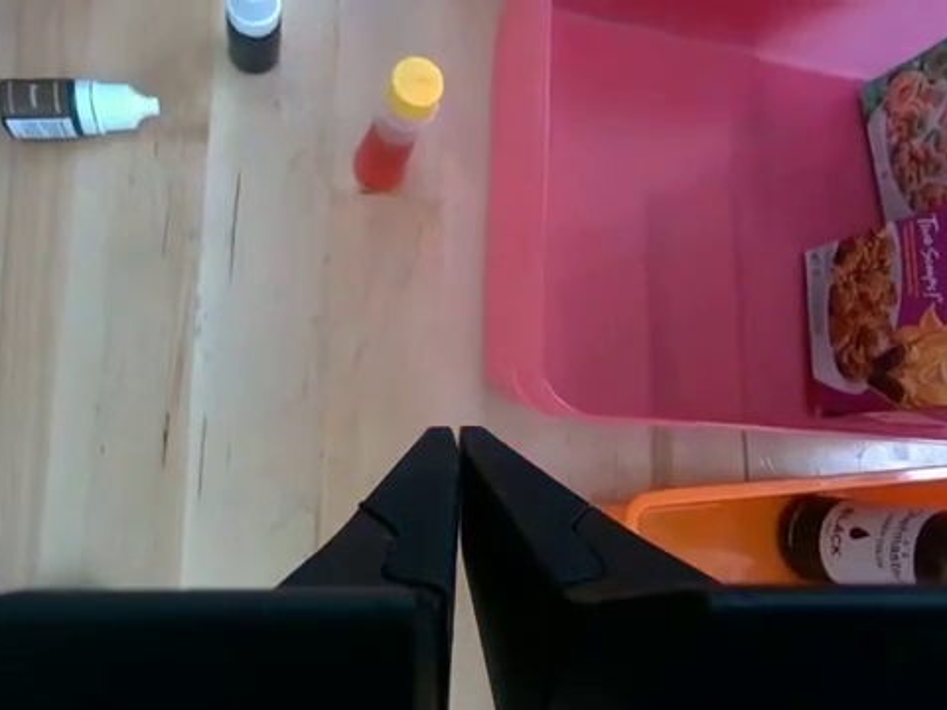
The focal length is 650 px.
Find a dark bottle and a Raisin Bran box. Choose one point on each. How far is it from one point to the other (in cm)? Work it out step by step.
Dark bottle: at (251, 32), depth ≈ 21.7 cm
Raisin Bran box: at (922, 286), depth ≈ 23.0 cm
Gap across the image ≈ 25.3 cm
Depth gap = 23.0 - 21.7 = 1.3 cm
Total distance = √(gap across the image² + depth gap²) = √(25.3² + 1.3²) = 25.3 cm
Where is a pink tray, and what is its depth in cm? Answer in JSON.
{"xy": [681, 170], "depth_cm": 27.9}
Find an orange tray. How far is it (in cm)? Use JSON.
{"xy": [709, 523], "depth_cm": 25.8}
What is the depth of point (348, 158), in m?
0.247
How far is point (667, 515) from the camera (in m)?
0.254
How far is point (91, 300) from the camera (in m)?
0.220
